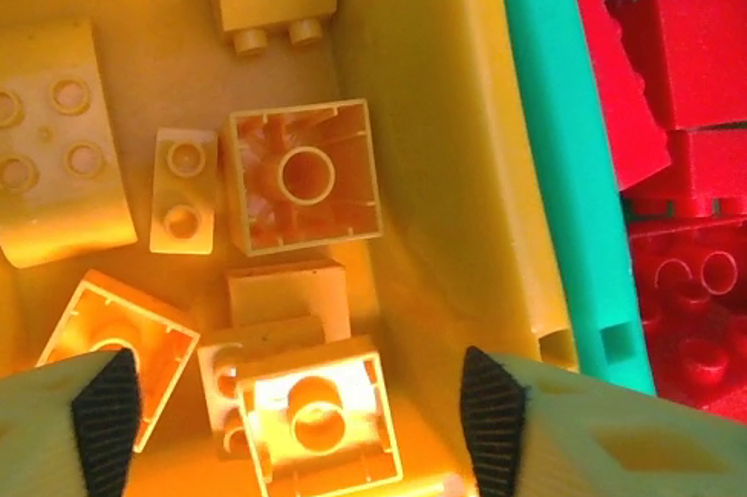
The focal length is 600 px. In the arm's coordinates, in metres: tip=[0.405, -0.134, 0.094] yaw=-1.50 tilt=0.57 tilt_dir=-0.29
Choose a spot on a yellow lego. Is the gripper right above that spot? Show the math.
Yellow lego: at (32, 84)
Spot straight below the gripper: (248, 308)
Offset right in the image ≈ -0.054 m
Offset up in the image ≈ 0.056 m
Image right, in the arm's axes = (cos(yaw), sin(yaw)) = (cos(-1.50), sin(-1.50)) = (0.071, -0.997)
Image up, in the arm's axes = (-sin(yaw), cos(yaw)) = (0.997, 0.071)
Move = offset right * image right + offset up * image up = -0.054 * (0.071, -0.997) + 0.056 * (0.997, 0.071) = (0.052, 0.058) m
Target = tip + move = (0.405, -0.134) + (0.052, 0.058) = (0.457, -0.076) m
Distance to move = sqrt(0.052^2 + 0.058^2) = 0.078 m
Lined up (within 0.02 m)? 0.078 >= 0.02, so no
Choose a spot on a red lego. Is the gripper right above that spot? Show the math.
Red lego: at (692, 35)
Spot straight below the gripper: (248, 308)
Offset right in the image ≈ 0.121 m
Offset up in the image ≈ 0.074 m
Image right, in the arm's axes = (cos(yaw), sin(yaw)) = (cos(-1.50), sin(-1.50)) = (0.071, -0.997)
Image up, in the arm's axes = (-sin(yaw), cos(yaw)) = (0.997, 0.071)
Move = offset right * image right + offset up * image up = 0.121 * (0.071, -0.997) + 0.074 * (0.997, 0.071) = (0.082, -0.115) m
Target = tip + move = (0.405, -0.134) + (0.082, -0.115) = (0.487, -0.249) m
Distance to move = sqrt(0.082^2 + (-0.115)^2) = 0.141 m
Lined up (within 0.02 m)? 0.141 >= 0.02, so no
